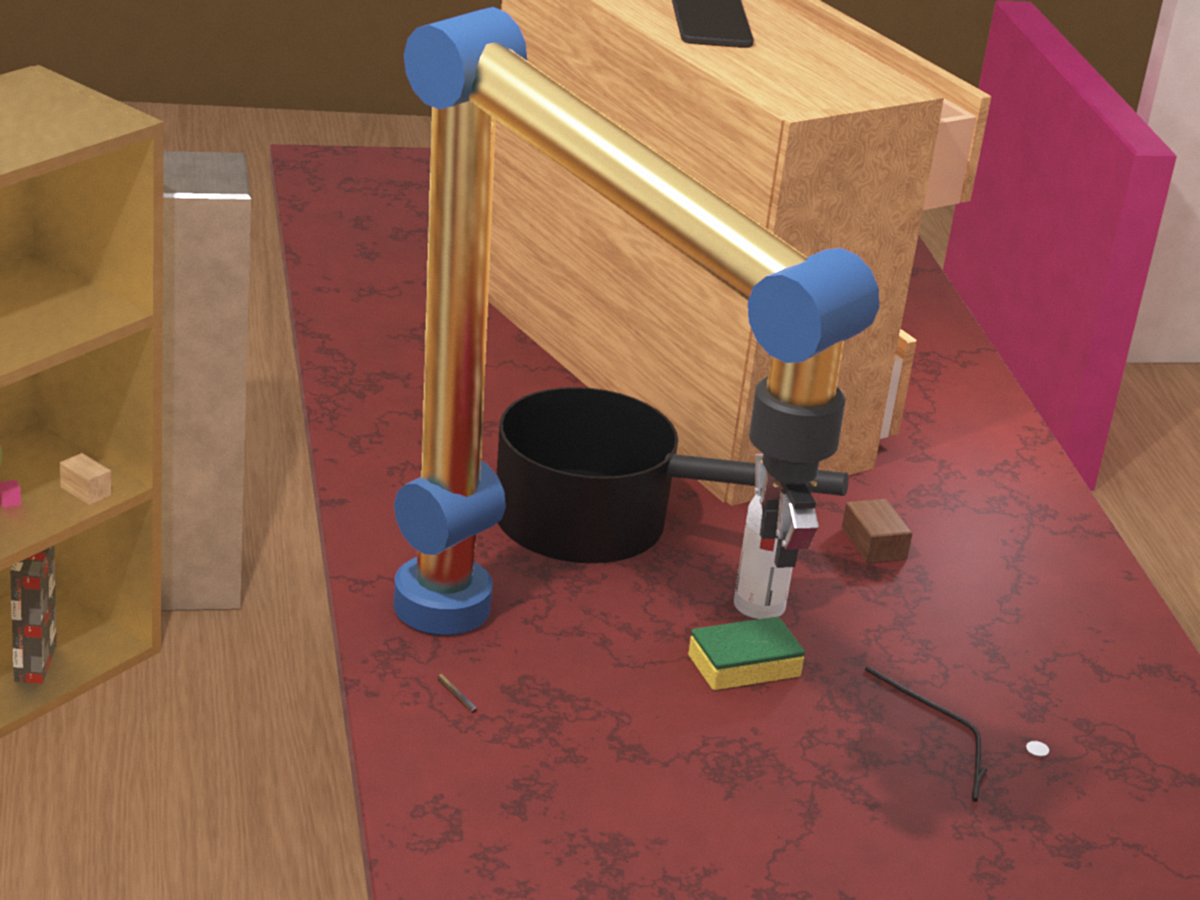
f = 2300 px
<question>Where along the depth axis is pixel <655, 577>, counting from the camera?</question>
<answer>2.14 m</answer>
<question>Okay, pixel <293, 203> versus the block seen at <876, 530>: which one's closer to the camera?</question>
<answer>the block seen at <876, 530></answer>
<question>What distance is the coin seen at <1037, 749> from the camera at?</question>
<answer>1.96 m</answer>
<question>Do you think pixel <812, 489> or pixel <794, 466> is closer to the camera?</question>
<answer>pixel <794, 466></answer>
